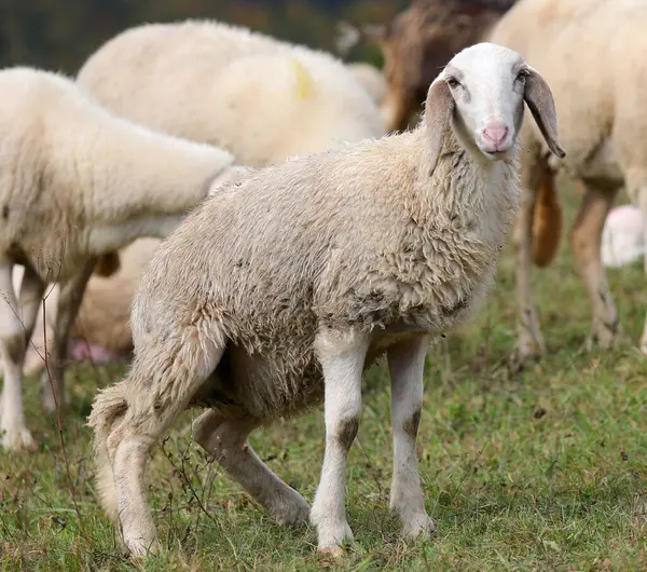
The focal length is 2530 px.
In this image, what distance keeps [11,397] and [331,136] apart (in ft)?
9.37

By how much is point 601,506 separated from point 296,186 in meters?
1.42

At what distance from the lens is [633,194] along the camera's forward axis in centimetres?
1262

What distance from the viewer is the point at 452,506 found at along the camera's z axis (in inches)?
340

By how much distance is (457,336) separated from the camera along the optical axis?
14.6 m

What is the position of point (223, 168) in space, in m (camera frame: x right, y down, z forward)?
(-0.47, -0.56, 12.00)

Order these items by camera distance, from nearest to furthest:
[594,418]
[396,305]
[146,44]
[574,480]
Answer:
1. [396,305]
2. [574,480]
3. [594,418]
4. [146,44]

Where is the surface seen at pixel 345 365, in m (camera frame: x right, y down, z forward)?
(0.07, 0.24, 7.61)

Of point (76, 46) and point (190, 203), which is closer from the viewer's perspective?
point (190, 203)

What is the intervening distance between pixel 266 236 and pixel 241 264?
0.43 feet

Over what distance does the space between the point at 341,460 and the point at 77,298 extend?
6.00 metres

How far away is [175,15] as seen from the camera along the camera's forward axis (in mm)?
39469

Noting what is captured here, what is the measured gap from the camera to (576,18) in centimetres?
1384

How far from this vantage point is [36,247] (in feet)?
37.7

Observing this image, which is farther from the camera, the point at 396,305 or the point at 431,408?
the point at 431,408

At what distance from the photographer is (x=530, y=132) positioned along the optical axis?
13.7m

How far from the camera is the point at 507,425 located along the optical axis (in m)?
10.8

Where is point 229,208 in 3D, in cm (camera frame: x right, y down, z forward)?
(-31, -25, 831)

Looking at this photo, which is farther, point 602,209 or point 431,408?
point 602,209

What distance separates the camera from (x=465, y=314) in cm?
775

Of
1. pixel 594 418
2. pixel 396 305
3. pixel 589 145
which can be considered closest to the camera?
pixel 396 305

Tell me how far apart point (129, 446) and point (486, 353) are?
4529mm

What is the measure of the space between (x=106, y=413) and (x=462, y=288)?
4.78 ft
